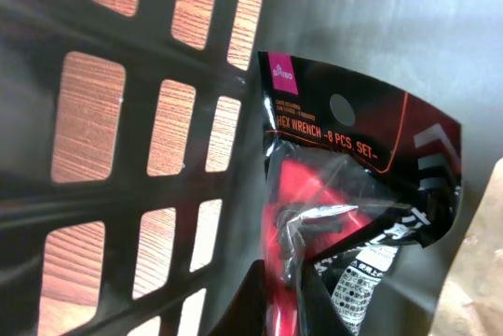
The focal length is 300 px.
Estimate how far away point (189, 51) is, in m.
0.079
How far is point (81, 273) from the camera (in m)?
0.068
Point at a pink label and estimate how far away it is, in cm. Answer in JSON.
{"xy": [280, 63], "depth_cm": 9.9}
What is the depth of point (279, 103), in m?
0.103
